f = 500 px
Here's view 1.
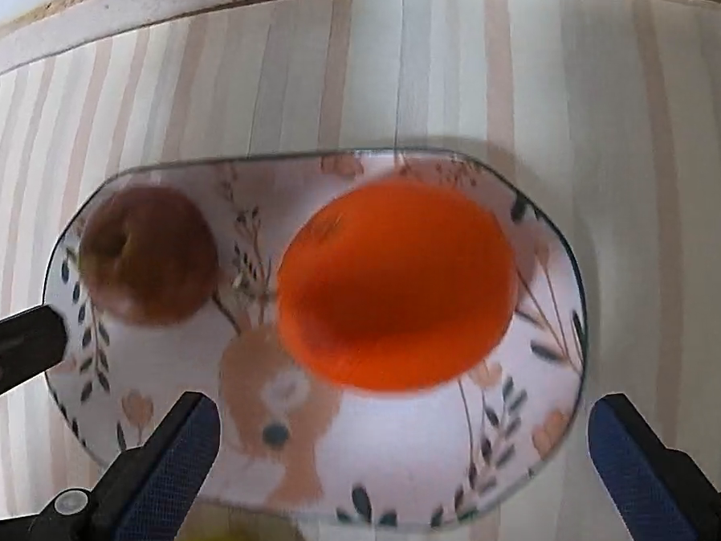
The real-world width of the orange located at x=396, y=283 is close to 8 centimetres.
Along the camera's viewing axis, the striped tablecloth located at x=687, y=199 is 21 centimetres out.
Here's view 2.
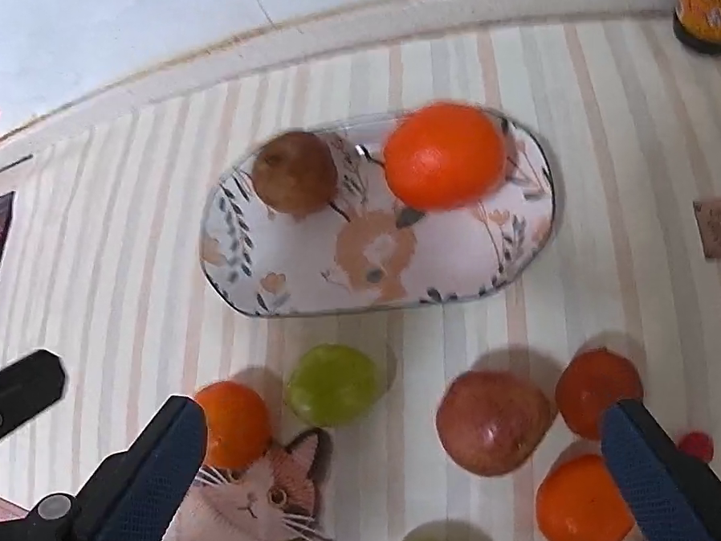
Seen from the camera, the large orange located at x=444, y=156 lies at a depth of 31 centimetres.
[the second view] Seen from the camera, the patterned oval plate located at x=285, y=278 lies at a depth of 38 centimetres.
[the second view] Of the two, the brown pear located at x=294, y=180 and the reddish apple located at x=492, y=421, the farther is the brown pear.
